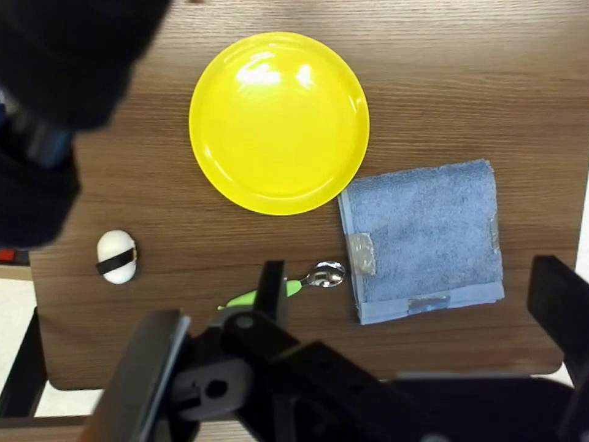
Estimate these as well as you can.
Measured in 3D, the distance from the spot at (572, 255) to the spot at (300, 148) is 36 cm.
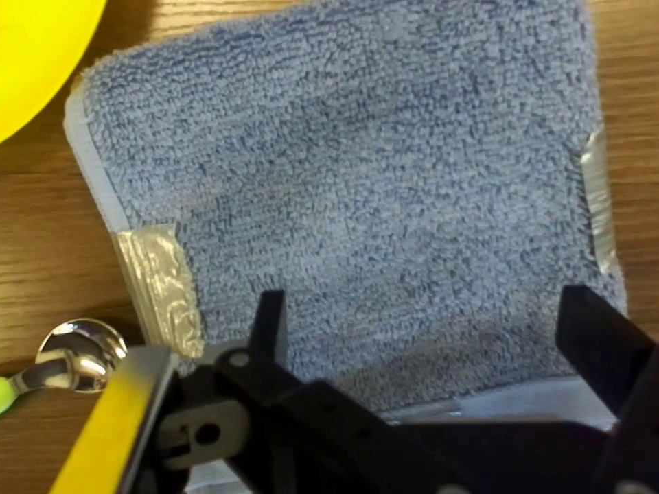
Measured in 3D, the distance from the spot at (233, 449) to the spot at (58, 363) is 13 cm.
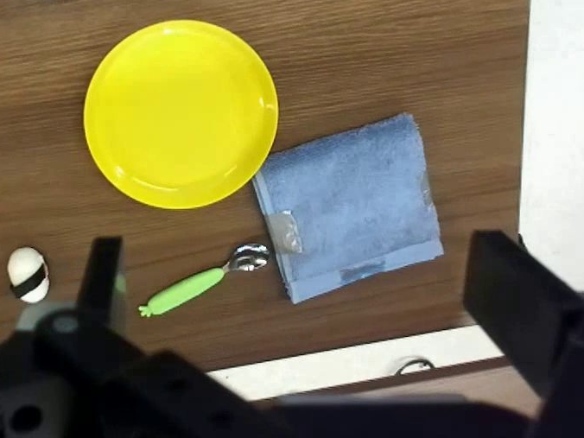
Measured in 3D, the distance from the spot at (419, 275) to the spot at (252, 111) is 29 cm.
